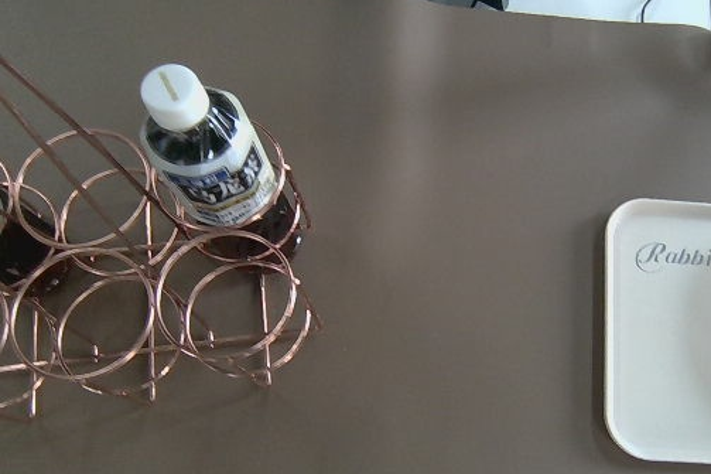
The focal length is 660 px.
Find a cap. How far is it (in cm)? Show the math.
Position in the image: (174, 94)
Endpoints: (147, 111), (202, 83)
Size in pixels = √((202 - 147)² + (111 - 83)²) = 62 px
Real size ≈ 3.0 cm
Depth = focal length × real size / size in pixels = 660 × 3.0 / 62 = 31.9 cm
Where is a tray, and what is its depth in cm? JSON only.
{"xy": [693, 391], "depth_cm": 52.8}
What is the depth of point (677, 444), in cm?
51.5
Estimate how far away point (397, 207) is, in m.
0.556
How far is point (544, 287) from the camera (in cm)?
54.6
